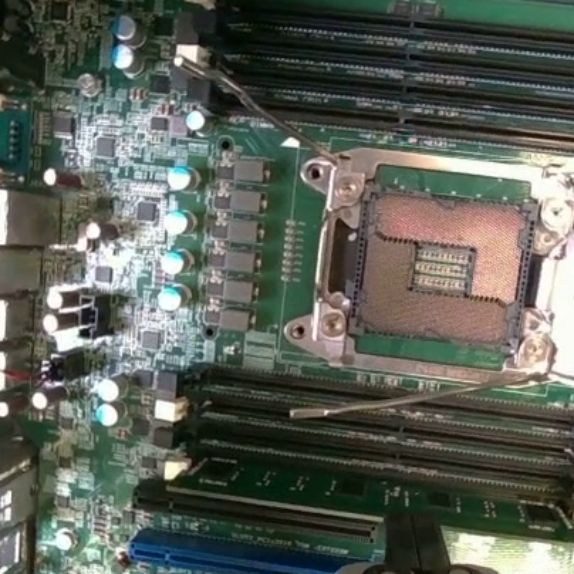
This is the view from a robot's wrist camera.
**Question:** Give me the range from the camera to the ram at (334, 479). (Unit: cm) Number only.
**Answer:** 19.7

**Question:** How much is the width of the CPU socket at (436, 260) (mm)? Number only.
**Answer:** 59

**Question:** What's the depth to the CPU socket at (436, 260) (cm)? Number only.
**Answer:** 19.6

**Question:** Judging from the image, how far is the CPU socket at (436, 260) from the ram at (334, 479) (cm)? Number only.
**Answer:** 8.5

